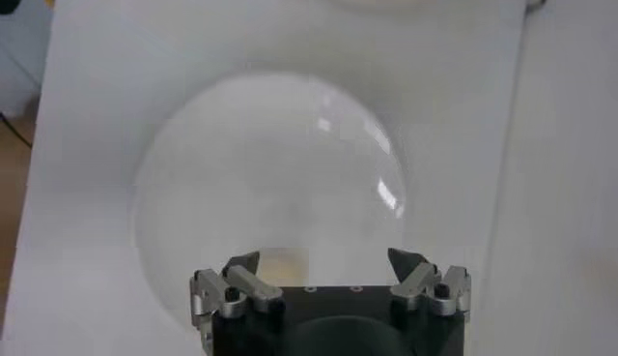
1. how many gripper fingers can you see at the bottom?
there are two gripper fingers.
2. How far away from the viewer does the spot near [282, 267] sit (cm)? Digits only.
38
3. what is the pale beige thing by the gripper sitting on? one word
plate
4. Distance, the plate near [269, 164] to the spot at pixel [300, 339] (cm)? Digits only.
26
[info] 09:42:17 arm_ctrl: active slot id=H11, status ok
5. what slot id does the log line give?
slot H11
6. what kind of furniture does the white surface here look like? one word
table
